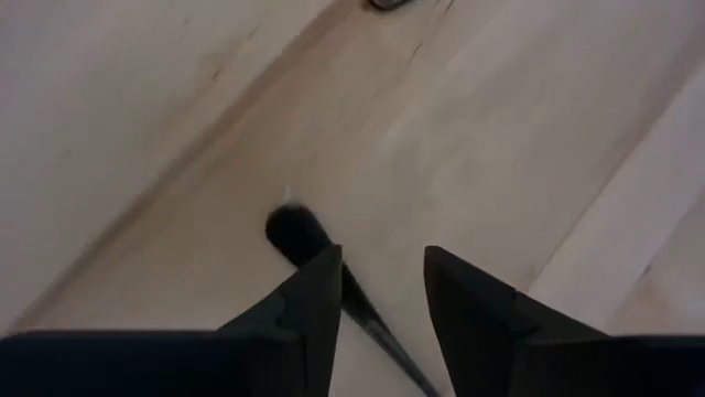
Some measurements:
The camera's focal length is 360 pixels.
The separation between the fingertips and the black spoon at x=297, y=236 measures 0.033 m.
